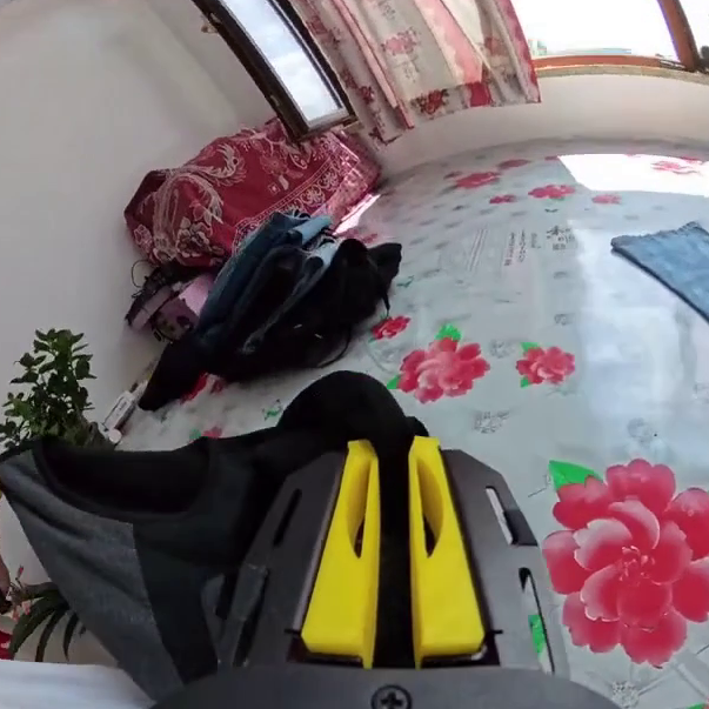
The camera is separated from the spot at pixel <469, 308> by 61.0 cm.
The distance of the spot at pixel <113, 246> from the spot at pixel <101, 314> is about 31.3 cm.
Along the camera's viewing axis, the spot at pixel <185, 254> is 114.9 cm out.
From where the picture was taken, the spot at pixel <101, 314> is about 122.8 cm away.
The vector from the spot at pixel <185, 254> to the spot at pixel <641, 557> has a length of 142.1 cm.
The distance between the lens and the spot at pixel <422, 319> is 65.1 cm.
